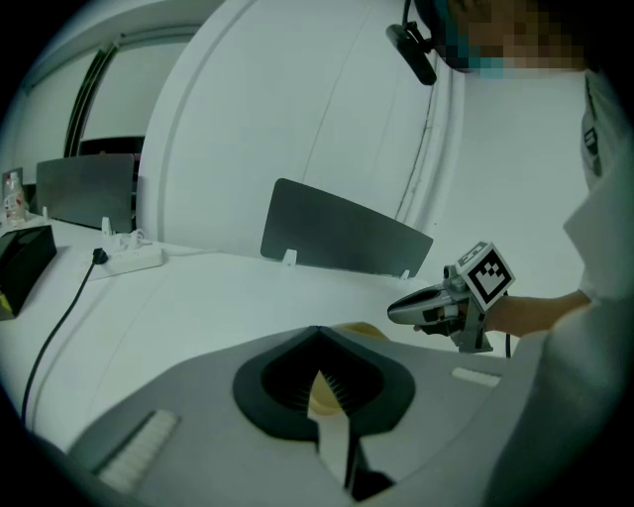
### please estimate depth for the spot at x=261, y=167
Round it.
It's about 43 centimeters away.

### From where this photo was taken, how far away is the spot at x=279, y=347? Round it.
I'd say 7 centimeters.

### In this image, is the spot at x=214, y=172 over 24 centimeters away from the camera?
yes

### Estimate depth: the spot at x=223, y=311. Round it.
The depth is 24 centimeters.

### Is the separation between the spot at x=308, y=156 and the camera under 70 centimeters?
yes

